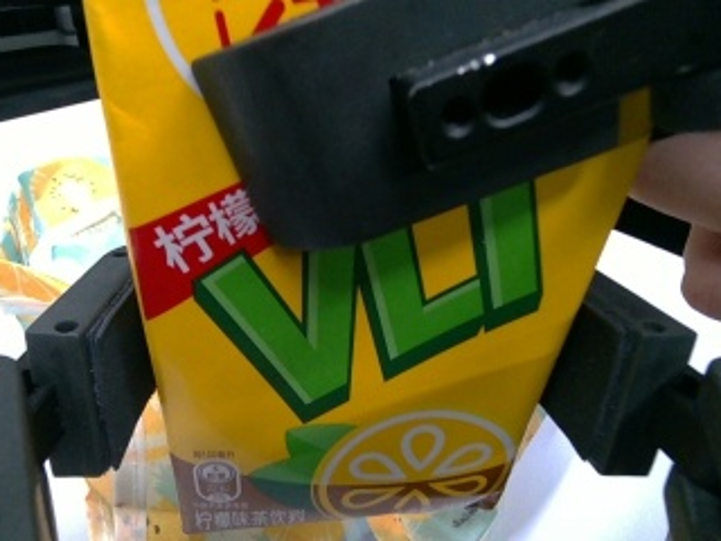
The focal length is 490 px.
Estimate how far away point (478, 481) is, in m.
0.089
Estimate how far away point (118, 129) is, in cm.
5.1
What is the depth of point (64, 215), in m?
0.240
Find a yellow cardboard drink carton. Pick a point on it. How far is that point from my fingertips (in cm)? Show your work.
Where the fingertips would meet: at (348, 298), depth ≈ 11.2 cm
Yellow cardboard drink carton: at (352, 359), depth ≈ 7.3 cm
Forward = object depth − fingertip depth = 7.3 − 11.2 = -3.9 cm
Right of the fingertips ≈ -0.3 cm
Down from the fingertips ≈ 0.7 cm
Distance = √(forward² + right² + down²) = √((-3.9)² + (-0.3)² + 0.7²) = 4.0 cm
